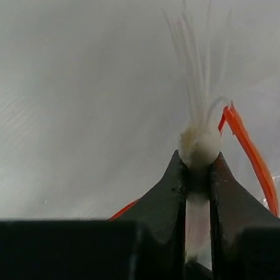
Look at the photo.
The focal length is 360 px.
The spot at (7, 172): less than 60 centimeters from camera? Return a boolean.

True

Is the spot at (198, 53) out past 30 centimeters from the camera? Return a boolean.

True

Let me know the depth of the spot at (47, 168). Roughly is fine.

About 34 centimeters.

how far between the spot at (47, 168) and the spot at (148, 18)
Roughly is fine.

About 17 centimeters.

camera to the spot at (256, 35) distance pls
Roughly is fine.

About 37 centimeters.

What's the camera's distance to the spot at (112, 109)? Roughly is fine.

About 35 centimeters.

Find the distance between the spot at (65, 194) and the spot at (112, 109). Roughly is fine.

About 9 centimeters.

